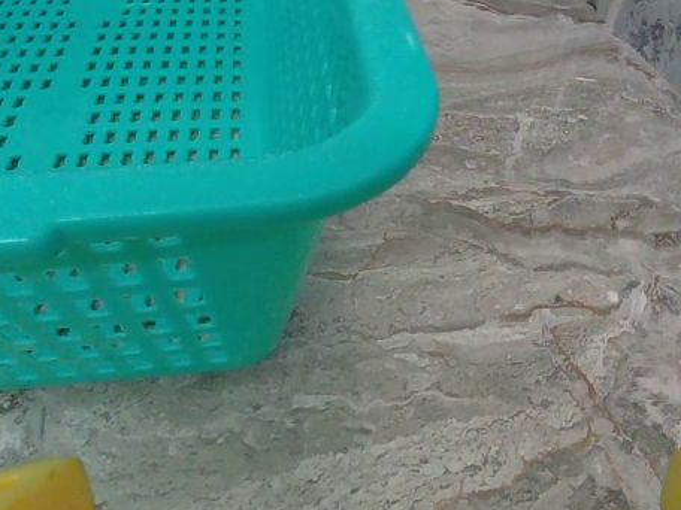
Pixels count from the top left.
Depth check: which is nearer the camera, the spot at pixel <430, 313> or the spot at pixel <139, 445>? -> The spot at pixel <139, 445>
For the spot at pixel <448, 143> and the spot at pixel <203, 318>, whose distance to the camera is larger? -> The spot at pixel <448, 143>
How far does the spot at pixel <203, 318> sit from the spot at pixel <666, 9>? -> Around 39.8 cm
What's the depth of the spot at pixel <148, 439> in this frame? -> Around 17.1 cm
